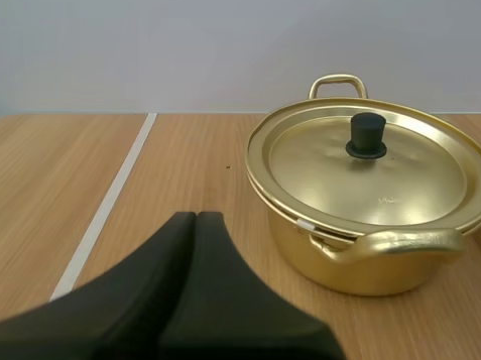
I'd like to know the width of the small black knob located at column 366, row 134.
~0.020 m

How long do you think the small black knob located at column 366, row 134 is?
~0.032 m

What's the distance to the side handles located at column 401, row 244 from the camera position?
~0.202 m

